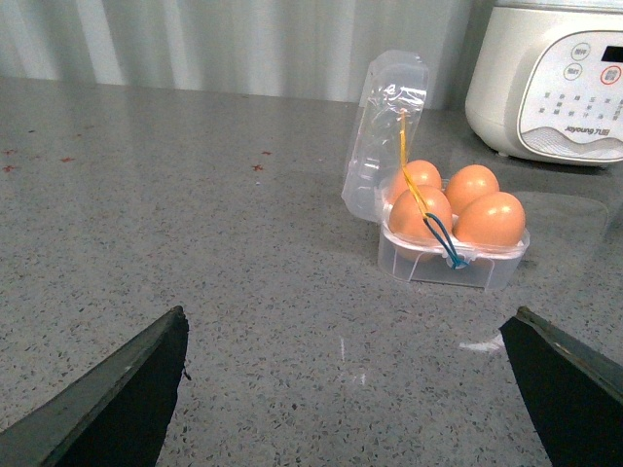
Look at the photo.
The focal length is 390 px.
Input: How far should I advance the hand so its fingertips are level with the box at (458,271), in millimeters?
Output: ~137 mm
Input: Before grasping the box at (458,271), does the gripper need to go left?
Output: Nope
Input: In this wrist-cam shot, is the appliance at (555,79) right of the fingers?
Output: Yep
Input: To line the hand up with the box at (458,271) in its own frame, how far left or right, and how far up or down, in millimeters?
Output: 90 mm to the right, then 80 mm down
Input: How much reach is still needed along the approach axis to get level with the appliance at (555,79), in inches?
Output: ~14.2 in
